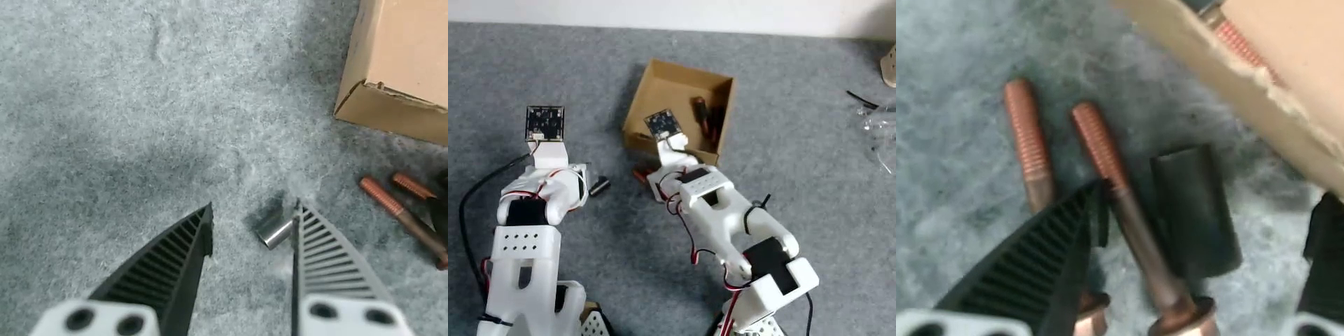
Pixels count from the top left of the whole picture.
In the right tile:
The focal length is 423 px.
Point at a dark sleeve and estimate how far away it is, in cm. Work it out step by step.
Pixel: (1194, 212)
Opposite edges: (1178, 147), (1209, 276)
Size in pixels = sqrt((1209 - 1178)^2 + (276 - 147)^2) = 133 px
Real size ≈ 3.6 cm
Distance from the camera = focal length * real size / size in pixels = 423 * 3.6 / 133 = 11.4 cm
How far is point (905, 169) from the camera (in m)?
0.130
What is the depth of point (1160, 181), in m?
0.121
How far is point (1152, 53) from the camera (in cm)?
13.4
